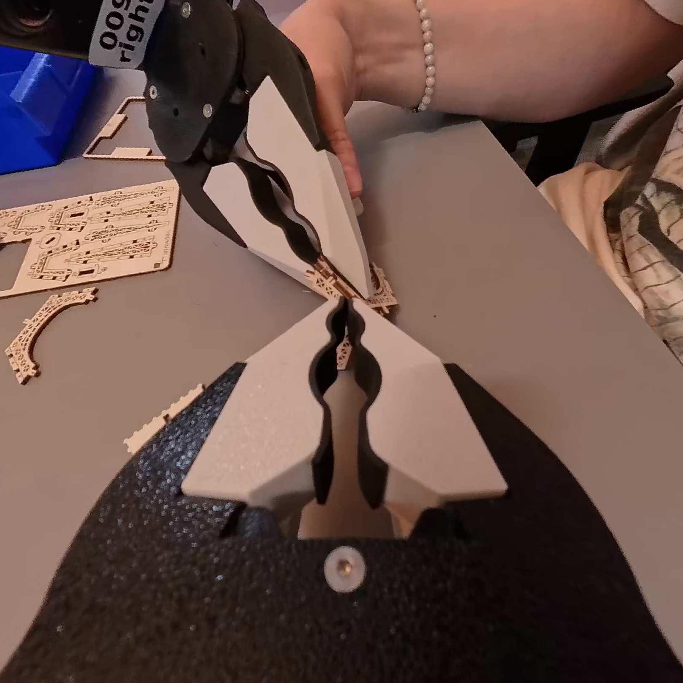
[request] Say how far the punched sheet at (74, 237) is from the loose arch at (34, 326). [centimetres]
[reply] 7.5
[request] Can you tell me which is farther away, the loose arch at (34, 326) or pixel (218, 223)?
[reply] loose arch at (34, 326)
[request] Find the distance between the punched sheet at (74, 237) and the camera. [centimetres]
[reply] 25.2
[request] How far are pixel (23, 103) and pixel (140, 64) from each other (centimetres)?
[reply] 16.0
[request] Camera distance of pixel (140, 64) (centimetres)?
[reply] 16.9
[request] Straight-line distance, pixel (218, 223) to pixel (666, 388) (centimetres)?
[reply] 23.7
